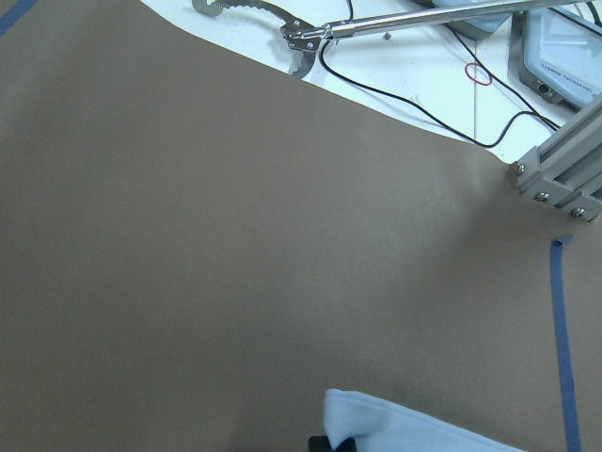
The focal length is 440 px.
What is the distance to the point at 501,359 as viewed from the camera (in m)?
0.257

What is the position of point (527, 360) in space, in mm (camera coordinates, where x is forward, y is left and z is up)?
(262, -135, -79)

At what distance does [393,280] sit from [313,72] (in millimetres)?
315

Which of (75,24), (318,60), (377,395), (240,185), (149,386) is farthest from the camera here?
(318,60)

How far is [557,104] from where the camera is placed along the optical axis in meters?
0.608

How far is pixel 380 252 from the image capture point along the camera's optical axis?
0.883 ft

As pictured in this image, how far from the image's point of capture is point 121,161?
248mm

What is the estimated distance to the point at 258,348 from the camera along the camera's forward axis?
21.8cm

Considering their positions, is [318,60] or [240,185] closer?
[240,185]

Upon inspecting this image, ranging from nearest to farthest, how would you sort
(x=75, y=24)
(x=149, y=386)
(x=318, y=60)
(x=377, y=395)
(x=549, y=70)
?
(x=149, y=386) → (x=377, y=395) → (x=75, y=24) → (x=318, y=60) → (x=549, y=70)

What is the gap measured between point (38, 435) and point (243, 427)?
0.273 ft

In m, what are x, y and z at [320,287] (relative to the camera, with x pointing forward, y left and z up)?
(0.245, -0.011, -0.033)

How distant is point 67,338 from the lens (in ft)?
0.641

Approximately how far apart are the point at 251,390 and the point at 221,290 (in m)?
0.052

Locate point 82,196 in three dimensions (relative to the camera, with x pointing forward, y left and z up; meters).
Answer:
(0.230, 0.115, 0.017)

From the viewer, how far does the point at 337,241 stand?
264 mm

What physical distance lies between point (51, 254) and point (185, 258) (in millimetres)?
63

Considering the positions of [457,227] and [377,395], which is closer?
[377,395]

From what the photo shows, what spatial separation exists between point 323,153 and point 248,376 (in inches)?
6.05

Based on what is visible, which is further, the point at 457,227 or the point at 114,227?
the point at 457,227

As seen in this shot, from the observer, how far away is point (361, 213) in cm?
28.0

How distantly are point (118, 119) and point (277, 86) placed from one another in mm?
112

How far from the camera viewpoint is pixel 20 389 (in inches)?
7.12
